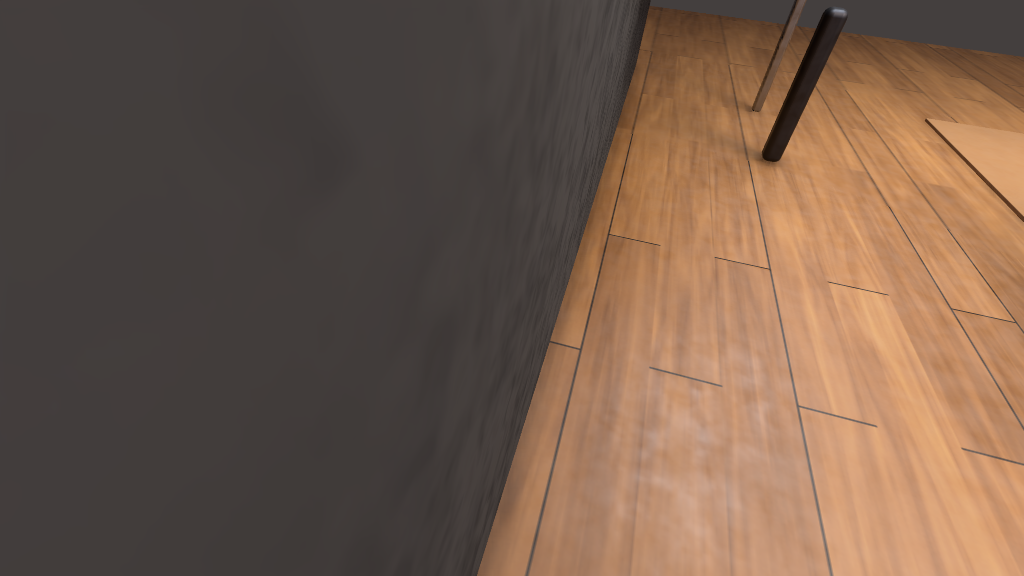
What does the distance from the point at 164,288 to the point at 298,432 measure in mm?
54

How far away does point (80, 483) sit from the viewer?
0.200ft

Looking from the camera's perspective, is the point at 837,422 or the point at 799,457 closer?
the point at 799,457

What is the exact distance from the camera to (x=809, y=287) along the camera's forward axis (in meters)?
1.10

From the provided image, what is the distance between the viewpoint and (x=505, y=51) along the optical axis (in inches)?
7.63

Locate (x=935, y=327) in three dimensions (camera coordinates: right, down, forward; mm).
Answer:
(909, 85, 1028)

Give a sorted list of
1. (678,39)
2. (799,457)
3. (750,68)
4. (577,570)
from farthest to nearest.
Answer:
(678,39) > (750,68) > (799,457) > (577,570)

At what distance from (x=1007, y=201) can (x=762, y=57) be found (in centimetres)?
148.4

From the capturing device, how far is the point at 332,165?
9.7 centimetres

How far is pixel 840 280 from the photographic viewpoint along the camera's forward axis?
3.706 feet

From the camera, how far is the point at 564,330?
3.095ft

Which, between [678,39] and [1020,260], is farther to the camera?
[678,39]

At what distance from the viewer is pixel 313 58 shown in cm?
8.4

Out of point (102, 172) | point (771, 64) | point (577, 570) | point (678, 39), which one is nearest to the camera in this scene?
point (102, 172)

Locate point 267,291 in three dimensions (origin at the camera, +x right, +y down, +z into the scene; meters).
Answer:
(-0.044, 0.001, 0.087)

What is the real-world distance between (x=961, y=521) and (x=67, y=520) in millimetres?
1017

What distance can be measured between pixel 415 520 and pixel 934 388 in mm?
1073

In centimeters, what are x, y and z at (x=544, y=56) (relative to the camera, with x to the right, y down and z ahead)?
(1.8, -12.9, 26.8)

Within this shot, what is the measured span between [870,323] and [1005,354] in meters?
0.26

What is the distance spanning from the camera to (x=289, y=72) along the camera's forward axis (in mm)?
79

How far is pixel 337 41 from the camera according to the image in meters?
0.09

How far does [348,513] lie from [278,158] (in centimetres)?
11.5

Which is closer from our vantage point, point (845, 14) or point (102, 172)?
point (102, 172)
